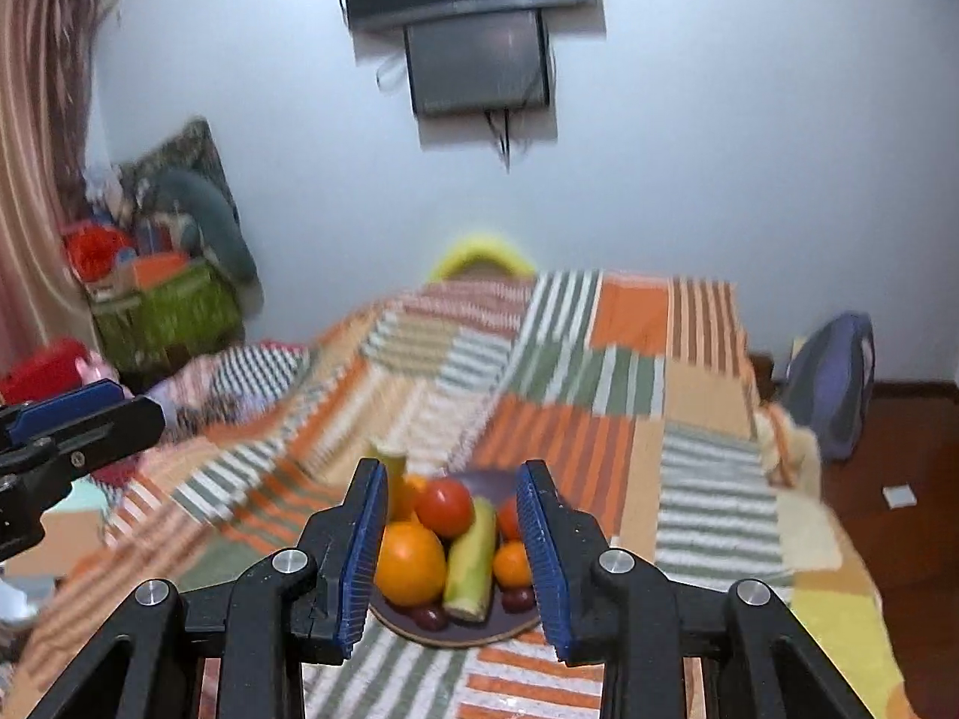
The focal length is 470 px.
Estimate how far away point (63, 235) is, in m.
1.338
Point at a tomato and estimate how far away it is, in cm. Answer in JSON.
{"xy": [443, 506], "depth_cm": 35.2}
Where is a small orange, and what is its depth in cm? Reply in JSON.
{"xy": [509, 567], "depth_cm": 33.1}
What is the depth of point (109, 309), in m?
1.335
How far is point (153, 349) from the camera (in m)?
1.376
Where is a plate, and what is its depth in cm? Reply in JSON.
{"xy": [497, 486], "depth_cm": 43.4}
